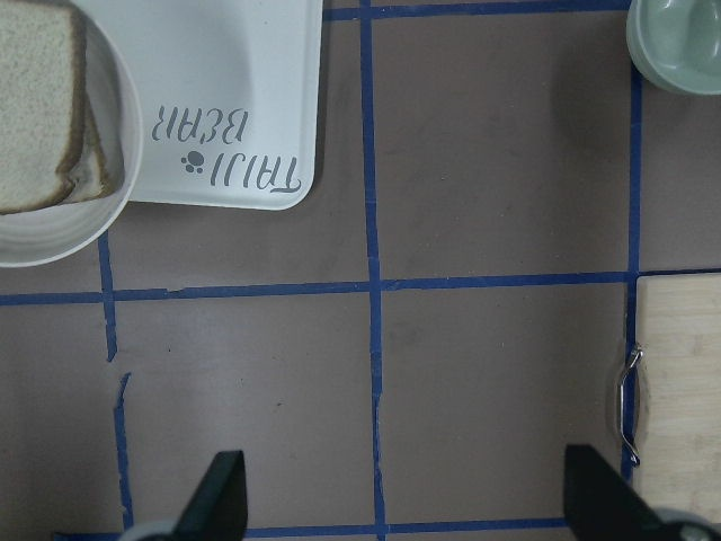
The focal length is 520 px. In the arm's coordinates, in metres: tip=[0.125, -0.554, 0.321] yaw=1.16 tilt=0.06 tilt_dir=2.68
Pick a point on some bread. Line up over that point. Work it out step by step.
Bread: pixel (41, 33)
Where the gripper would land: (376, 314)
Offset right in the picture ≈ -0.232 m
Offset up in the picture ≈ 0.216 m
Picture right, in the arm's axes = (cos(yaw), sin(yaw)) = (cos(1.16), sin(1.16)) = (0.399, 0.917)
Picture up, in the arm's axes = (-sin(yaw), cos(yaw)) = (-0.917, 0.399)
Move = offset right × picture right + offset up × picture up = -0.232 × (0.399, 0.917) + 0.216 × (-0.917, 0.399) = (-0.291, -0.127) m
Goal = tip + move = (0.125, -0.554) + (-0.291, -0.127) = (-0.166, -0.681) m
Distance to move = √((-0.291)² + (-0.127)²) = 0.318 m
Lined up to begin with (within 0.02 m)? 0.318 ≥ 0.02, so no
